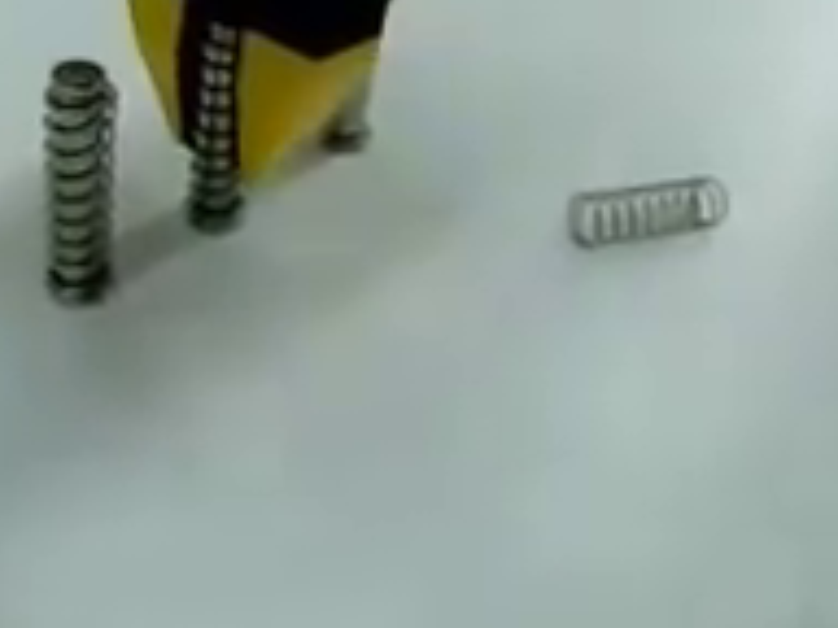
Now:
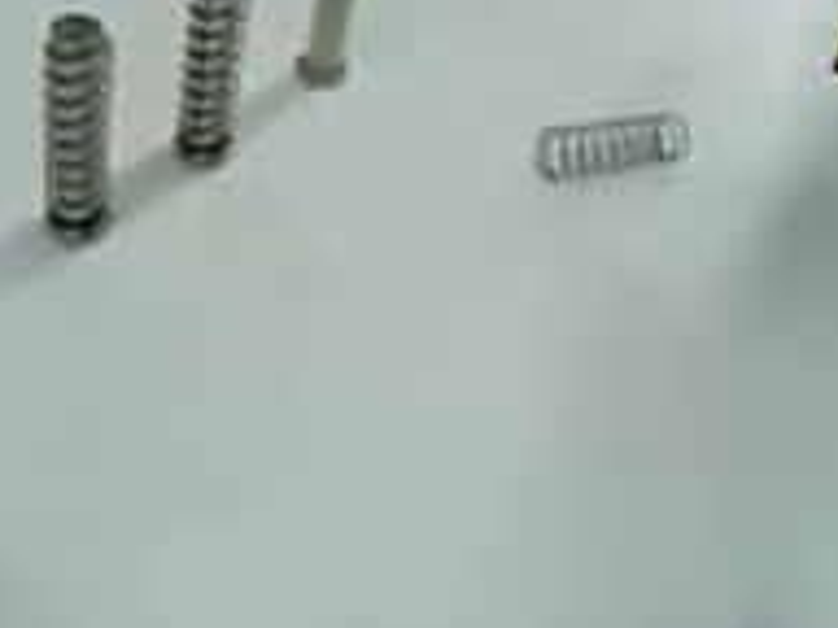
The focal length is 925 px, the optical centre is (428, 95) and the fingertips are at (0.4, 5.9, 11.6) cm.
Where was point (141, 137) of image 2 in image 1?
[150, 198]
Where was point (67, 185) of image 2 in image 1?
[68, 242]
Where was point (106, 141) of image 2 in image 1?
[110, 196]
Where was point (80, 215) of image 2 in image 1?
[82, 274]
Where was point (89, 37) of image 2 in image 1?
[93, 84]
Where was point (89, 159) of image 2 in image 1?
[92, 215]
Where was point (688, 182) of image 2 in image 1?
[725, 246]
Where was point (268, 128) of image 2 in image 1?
[284, 191]
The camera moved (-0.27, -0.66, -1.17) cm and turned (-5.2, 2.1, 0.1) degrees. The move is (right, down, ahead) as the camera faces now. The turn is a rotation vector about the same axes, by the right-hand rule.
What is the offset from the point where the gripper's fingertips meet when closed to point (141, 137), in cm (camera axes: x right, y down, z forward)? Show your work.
Match in image 1: (150, 198)
Lens distortion: too large to triangulate
Depth by eye: about 25.2 cm
Right of the camera: about -8.1 cm
Down from the camera: about 1.2 cm
Offset = (right, down, depth) - fingertips = (-8.1, 1.2, 25.2) - (0.4, 5.9, 11.6) = (-8.5, -4.7, 13.6) cm
Between the fingers? no
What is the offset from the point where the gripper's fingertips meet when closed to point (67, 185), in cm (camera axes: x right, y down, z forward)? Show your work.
Match in image 1: (68, 242)
Lens distortion: large, but it has little effect on this depth
With the camera's turn undone = (68, 242) rotated by (5.2, -2.1, -0.1) degrees = (33, 159)
Parallax in x = 33 - 67 = -34 px
Pixels from centre = 33 - 428 = -395 px
Depth = (focal length * move right - pixels from centre * move ahead) / parallax = (925 * (-0.27) - (-395) * (-1.17)) / (-34) = (-249.75 - 462.15) / (-34) = -711.9 / (-34) = 20.9 cm
Right of the camera: about -8.6 cm
Down from the camera: about 2.2 cm
Offset = (right, down, depth) - fingertips = (-8.6, 2.2, 20.9) - (0.4, 5.9, 11.6) = (-9.0, -3.7, 9.3) cm
Between the fingers? no
